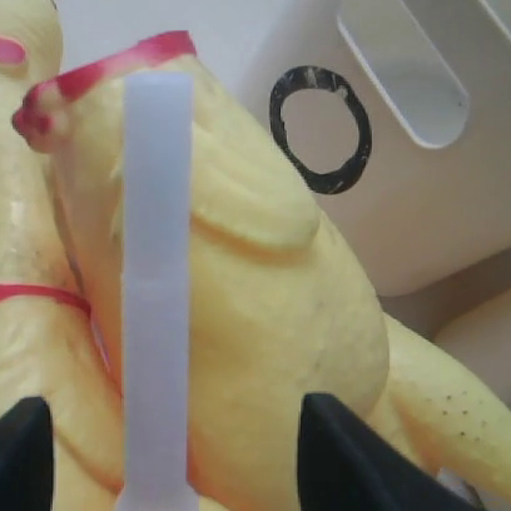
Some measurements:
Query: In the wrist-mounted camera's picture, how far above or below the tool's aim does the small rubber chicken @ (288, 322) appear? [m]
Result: 0.012 m up
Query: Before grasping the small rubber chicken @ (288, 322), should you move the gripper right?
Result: yep
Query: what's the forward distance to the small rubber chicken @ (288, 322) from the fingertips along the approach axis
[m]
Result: about 0.027 m
